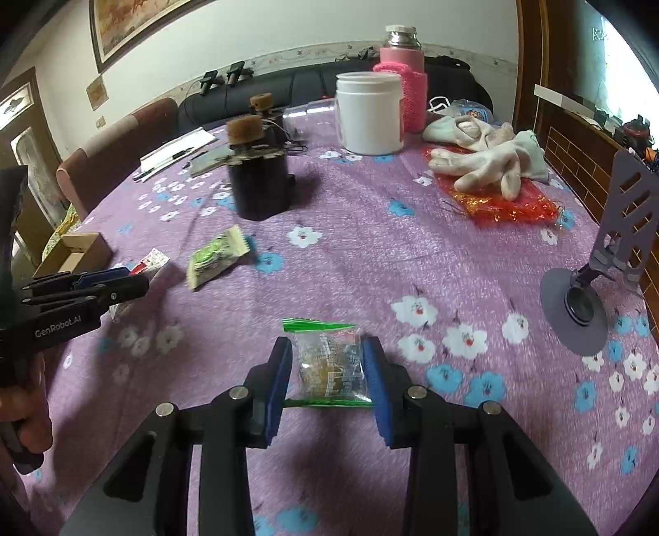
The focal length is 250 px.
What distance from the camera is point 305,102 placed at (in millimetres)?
1056

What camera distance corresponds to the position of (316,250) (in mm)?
190

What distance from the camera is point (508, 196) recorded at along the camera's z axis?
19.4 centimetres

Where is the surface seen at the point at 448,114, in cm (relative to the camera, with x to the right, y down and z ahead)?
(51.3, -69.1, 82.2)

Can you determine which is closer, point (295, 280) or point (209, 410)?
point (209, 410)

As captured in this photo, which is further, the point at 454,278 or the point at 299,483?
the point at 454,278

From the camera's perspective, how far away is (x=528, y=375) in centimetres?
9.8

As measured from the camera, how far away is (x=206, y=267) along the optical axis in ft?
0.575

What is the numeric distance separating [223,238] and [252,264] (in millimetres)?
31

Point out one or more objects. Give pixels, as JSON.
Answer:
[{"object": "clear snack bag", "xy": [330, 367]}]

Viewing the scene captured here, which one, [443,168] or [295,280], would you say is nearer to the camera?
[295,280]

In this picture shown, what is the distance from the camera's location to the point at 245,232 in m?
0.210

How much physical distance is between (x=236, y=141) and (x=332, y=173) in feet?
0.320

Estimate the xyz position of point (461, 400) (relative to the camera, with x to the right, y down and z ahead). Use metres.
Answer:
(0.070, 0.065, 0.108)

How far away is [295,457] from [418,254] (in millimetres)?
145

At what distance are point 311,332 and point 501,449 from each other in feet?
0.311

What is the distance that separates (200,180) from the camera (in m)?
0.320

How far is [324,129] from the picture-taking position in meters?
0.311
